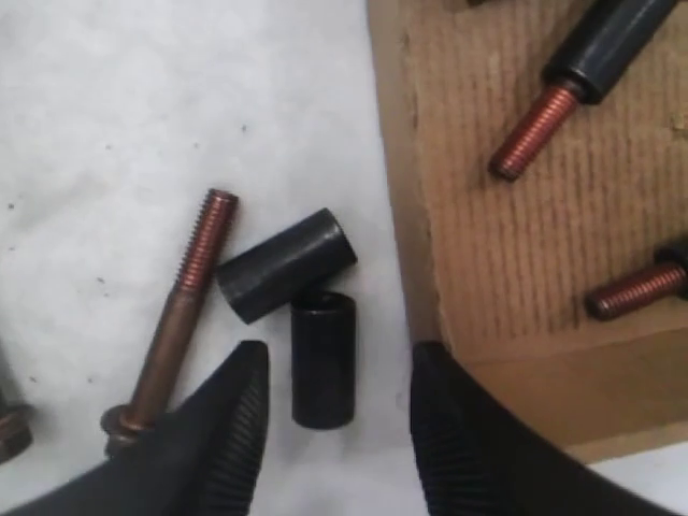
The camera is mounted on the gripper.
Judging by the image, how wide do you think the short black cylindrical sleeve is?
17 millimeters

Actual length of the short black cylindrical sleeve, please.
38 millimeters

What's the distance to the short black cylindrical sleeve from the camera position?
142 millimeters

